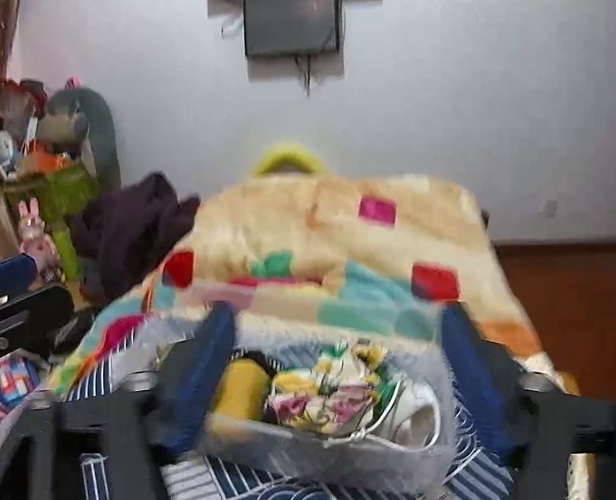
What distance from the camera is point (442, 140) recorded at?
4.860 feet

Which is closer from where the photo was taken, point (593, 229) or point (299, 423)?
point (299, 423)

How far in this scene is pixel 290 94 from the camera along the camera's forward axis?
4.849ft

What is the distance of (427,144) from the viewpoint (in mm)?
1499

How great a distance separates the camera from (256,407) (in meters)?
0.252

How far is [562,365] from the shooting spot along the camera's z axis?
1016 mm

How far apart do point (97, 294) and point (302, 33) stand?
1182 mm

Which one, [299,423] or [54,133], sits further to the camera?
[54,133]

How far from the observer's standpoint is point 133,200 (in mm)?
858

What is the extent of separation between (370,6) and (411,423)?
1.523 metres

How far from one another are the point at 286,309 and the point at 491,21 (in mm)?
1488

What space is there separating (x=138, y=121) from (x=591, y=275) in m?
2.360

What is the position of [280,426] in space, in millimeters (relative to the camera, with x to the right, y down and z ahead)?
(-20, 116, 224)

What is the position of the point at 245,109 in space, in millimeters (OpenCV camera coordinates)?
(-279, -611, 1529)

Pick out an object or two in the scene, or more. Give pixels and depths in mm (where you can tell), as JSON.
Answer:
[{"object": "floral cloth", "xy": [326, 390], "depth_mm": 227}, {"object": "clear plastic bin", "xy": [347, 465]}]

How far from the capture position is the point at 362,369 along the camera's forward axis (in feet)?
0.781

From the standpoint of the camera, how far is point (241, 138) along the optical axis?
1593 millimetres

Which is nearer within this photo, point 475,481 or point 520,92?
point 475,481
